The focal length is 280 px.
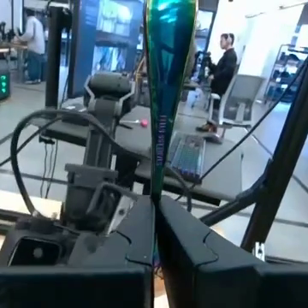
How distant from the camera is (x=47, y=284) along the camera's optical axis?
3.4 cm

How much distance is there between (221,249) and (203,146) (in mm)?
1165

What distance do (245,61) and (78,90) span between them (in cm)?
414.9

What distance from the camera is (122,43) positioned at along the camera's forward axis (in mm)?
1191

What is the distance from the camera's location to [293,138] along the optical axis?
544 mm

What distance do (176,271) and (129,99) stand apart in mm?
404

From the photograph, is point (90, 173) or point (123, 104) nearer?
point (90, 173)

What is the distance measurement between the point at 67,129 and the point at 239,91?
2.990m

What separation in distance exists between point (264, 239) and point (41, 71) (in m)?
5.220

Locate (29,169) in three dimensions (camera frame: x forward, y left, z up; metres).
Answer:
(2.561, 1.201, -0.153)

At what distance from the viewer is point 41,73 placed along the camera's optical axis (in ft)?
16.335

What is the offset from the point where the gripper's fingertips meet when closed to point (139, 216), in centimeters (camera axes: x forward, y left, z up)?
(-2.4, 0.3, 0.1)

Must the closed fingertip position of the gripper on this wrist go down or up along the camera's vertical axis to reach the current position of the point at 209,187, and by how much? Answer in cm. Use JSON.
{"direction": "down", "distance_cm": 8.5}

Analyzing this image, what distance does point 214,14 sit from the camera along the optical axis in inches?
167.14

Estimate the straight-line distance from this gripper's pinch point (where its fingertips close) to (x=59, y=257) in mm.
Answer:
182

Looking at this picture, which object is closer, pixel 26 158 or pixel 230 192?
pixel 230 192

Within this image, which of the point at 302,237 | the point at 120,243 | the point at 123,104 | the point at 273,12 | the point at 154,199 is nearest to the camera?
the point at 120,243

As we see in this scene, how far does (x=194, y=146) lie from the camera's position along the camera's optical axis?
3.854ft

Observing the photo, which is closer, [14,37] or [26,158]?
[26,158]

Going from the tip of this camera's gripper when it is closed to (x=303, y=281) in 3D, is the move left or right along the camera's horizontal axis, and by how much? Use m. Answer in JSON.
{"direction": "right", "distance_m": 0.020}

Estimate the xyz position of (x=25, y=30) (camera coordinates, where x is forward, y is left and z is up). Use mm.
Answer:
(4461, 2167, 2086)

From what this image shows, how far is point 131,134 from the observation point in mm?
1044

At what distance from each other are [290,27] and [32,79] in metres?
4.330

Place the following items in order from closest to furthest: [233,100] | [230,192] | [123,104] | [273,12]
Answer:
1. [123,104]
2. [230,192]
3. [233,100]
4. [273,12]

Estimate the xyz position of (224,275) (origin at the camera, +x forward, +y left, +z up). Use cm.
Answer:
(4.8, -1.2, -2.1)

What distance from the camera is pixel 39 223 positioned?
0.816 ft

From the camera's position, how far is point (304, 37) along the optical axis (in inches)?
177.28
